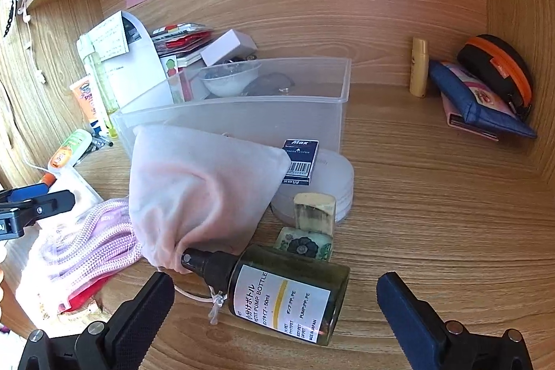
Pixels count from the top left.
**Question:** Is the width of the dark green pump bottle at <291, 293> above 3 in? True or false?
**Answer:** false

